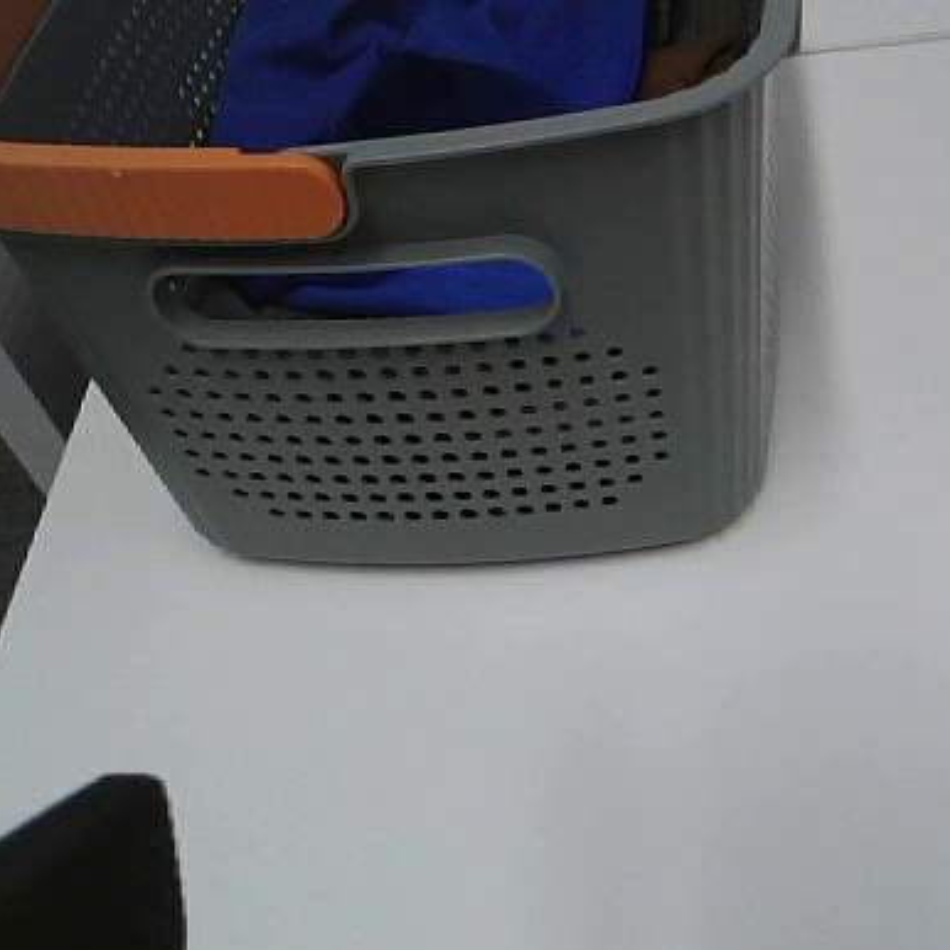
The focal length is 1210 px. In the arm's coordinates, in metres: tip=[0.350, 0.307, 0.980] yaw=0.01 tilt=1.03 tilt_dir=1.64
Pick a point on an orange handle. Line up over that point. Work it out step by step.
Orange handle: at (119, 183)
Going straight down, the gripper lands: below the picture
Gap right in the picture: about -0.147 m
Gap up in the picture: about 0.220 m
Picture right, in the arm's axes = (cos(yaw), sin(yaw)) = (cos(0.01), sin(0.01)) = (1.000, 0.010)
Picture up, in the arm's axes = (-sin(yaw), cos(yaw)) = (-0.010, 1.000)
Move = gap right * picture right + gap up * picture up = -0.147 * (1.000, 0.010) + 0.220 * (-0.010, 1.000) = (-0.149, 0.219) m
Target = tip + move = (0.350, 0.307) + (-0.149, 0.219) = (0.201, 0.526) m
Distance to move = sqrt((-0.149)^2 + 0.219^2) = 0.265 m
Already lined up (within 0.02 m)? 0.265 >= 0.02, so no
